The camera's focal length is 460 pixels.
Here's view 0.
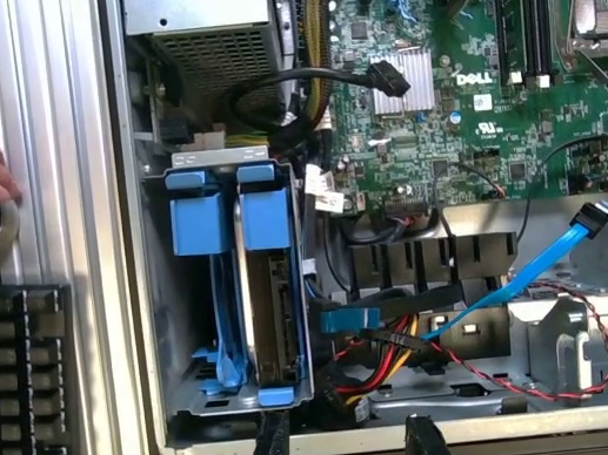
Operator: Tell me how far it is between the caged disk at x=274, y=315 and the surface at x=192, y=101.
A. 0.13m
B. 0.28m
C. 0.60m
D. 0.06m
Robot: A
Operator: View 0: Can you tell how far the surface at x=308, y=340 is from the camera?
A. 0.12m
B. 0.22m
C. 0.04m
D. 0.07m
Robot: B
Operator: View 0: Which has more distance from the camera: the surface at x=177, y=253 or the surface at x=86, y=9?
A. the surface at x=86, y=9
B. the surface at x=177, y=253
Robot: A
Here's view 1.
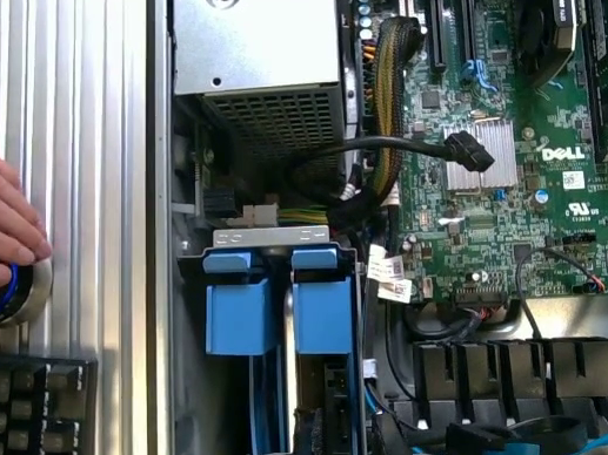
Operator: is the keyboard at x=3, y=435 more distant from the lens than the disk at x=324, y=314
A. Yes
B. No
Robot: A
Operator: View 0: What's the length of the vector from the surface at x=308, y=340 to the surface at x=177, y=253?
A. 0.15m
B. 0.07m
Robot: B
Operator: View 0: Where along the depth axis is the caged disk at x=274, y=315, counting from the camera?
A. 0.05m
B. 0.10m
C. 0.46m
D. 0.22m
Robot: D
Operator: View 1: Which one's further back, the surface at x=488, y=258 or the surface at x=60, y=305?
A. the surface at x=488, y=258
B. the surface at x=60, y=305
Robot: B
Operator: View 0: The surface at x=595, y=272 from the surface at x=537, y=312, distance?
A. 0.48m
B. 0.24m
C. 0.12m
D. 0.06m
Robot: D
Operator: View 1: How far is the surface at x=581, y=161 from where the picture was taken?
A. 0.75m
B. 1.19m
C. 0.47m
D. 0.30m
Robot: D
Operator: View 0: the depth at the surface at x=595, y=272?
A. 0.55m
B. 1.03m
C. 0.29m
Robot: C
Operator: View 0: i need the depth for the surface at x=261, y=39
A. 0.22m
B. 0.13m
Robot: A
